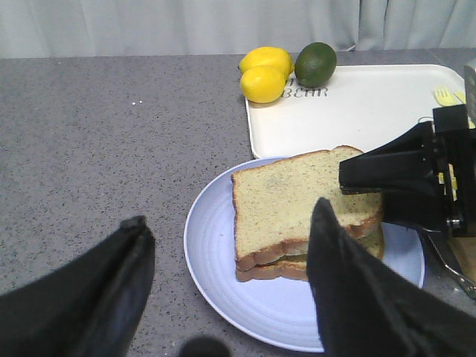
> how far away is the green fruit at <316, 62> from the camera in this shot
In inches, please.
~23.2in
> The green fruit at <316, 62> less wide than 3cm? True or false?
False
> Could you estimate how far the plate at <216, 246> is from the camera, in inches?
~14.4in
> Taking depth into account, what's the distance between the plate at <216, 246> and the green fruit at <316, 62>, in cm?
~36.2cm
